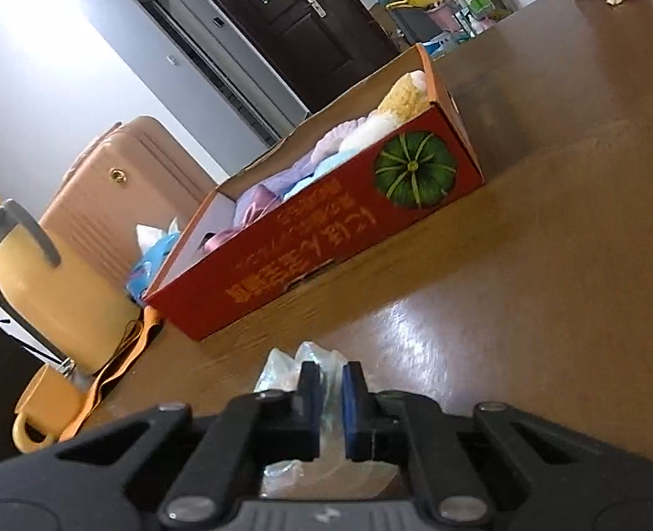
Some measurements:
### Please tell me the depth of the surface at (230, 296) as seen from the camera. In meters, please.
0.40 meters, roughly.

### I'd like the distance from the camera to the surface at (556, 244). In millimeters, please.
223 millimeters.

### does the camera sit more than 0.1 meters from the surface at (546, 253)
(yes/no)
Yes.

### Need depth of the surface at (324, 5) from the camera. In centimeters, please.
416 centimeters or so.

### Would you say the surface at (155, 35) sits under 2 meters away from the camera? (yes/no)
No.

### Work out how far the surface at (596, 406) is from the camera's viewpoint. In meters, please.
About 0.15 meters.

